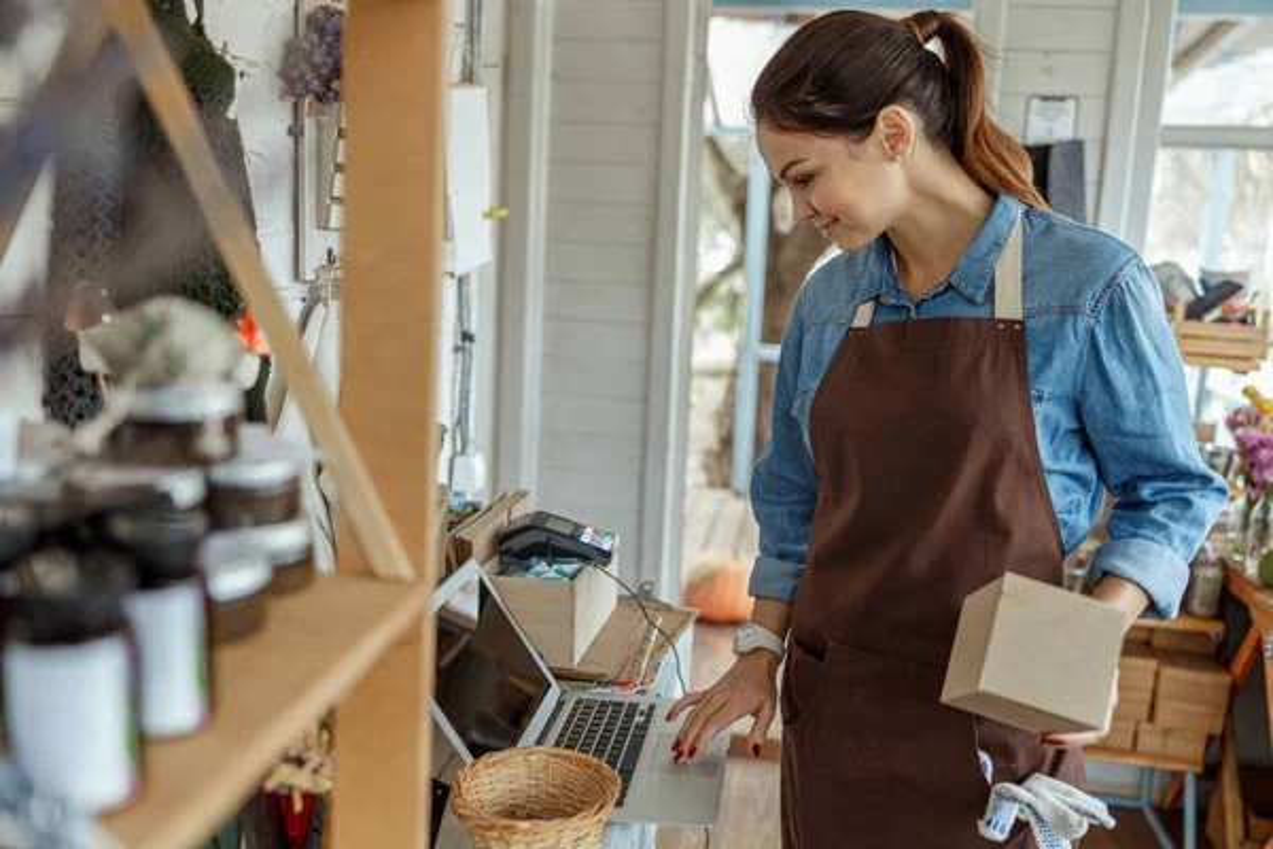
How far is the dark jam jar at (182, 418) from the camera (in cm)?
62.9
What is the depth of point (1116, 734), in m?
3.084
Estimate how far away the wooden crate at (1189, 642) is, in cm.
312.5
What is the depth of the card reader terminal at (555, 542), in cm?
210.0
